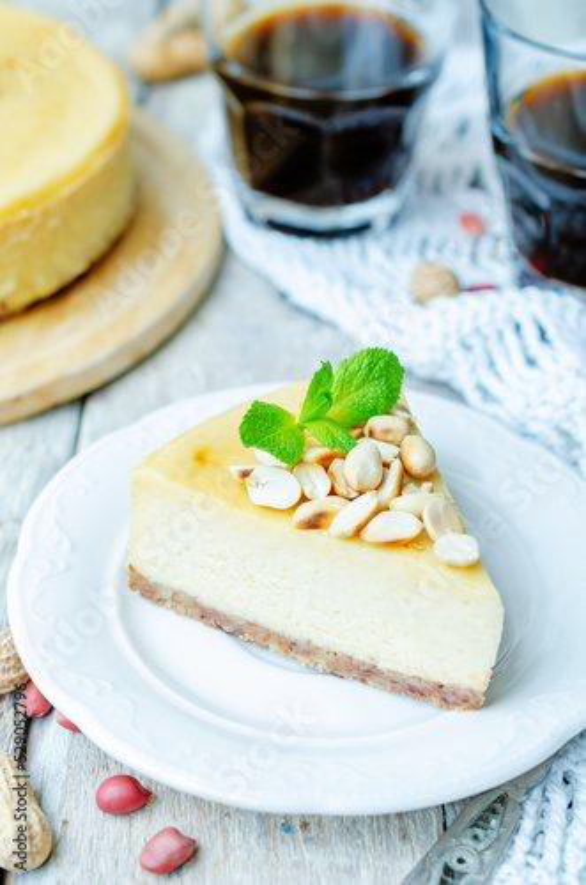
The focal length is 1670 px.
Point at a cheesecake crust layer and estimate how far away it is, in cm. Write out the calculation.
Pixel: (310, 652)
Edges: (130, 584), (477, 708)
Size in pixels = √((477 - 130)² + (708 - 584)²) = 368 px
Actual size ≈ 9.2 cm
Distance from the camera = focal length × actual size / size in pixels = 1670 × 9.2 / 368 = 41.7 cm
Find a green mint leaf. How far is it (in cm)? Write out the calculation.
Pixel: (365, 386)
Edges: (335, 420), (393, 354)
Size in pixels = √((393 - 335)² + (420 - 354)²) = 88 px
Actual size ≈ 2.3 cm
Distance from the camera = focal length × actual size / size in pixels = 1670 × 2.3 / 88 = 43.6 cm
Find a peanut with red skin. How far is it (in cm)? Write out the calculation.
Pixel: (167, 852)
Edges: (138, 862), (193, 839)
Size in pixels = √((193 - 138)² + (862 - 839)²) = 60 px
Actual size ≈ 1.4 cm
Distance from the camera = focal length × actual size / size in pixels = 1670 × 1.4 / 60 = 39.0 cm
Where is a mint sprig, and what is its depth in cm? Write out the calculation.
Pixel: (328, 406)
Edges: (245, 445), (400, 367)
Size in pixels = √((400 - 245)² + (445 - 367)²) = 174 px
Actual size ≈ 4.5 cm
Distance from the camera = focal length × actual size / size in pixels = 1670 × 4.5 / 174 = 43.2 cm
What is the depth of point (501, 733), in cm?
38.5
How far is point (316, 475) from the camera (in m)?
0.415
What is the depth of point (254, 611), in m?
0.423
